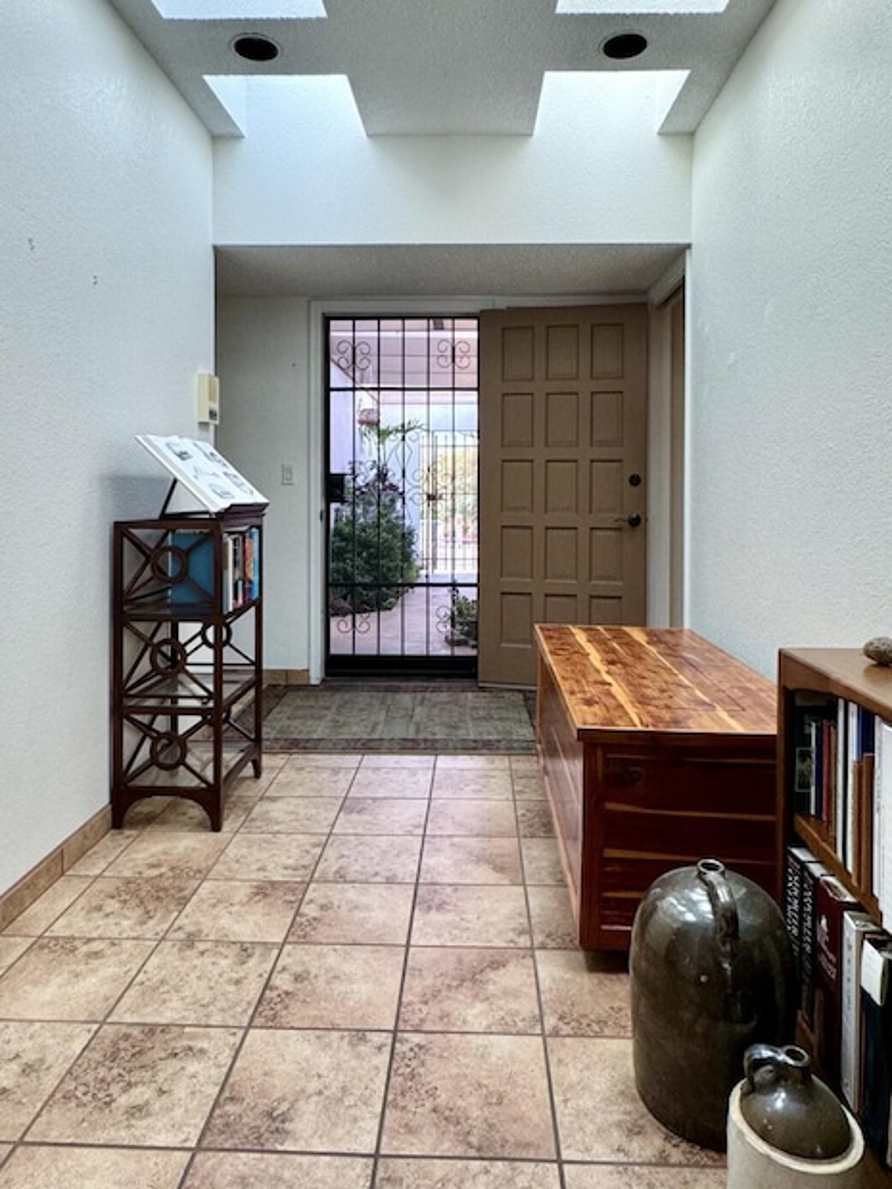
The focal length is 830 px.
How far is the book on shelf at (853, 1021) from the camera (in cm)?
130.5
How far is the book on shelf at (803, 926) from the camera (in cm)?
151.9
